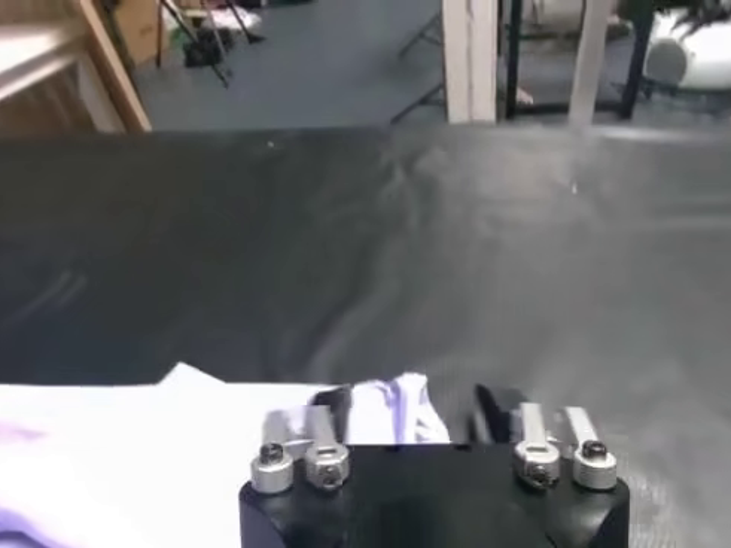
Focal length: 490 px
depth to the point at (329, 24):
389.9 cm
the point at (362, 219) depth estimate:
37.7 cm
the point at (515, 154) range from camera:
42.1 cm
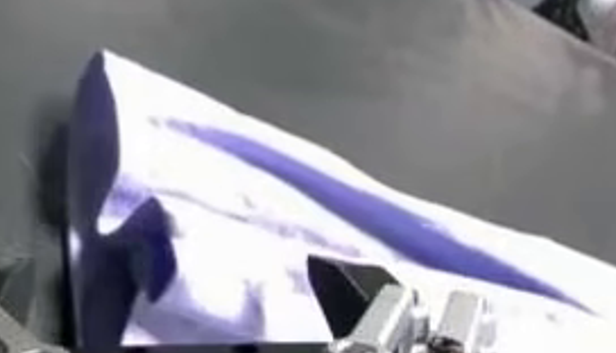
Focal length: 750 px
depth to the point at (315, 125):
38.1 cm
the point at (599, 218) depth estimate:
52.9 cm
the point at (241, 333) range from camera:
26.2 cm
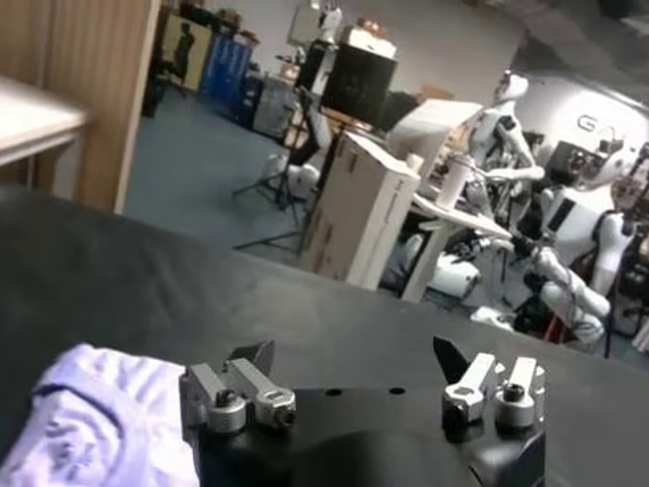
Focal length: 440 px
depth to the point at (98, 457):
27.5 cm
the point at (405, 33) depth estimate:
670.9 cm
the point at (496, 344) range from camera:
64.3 cm
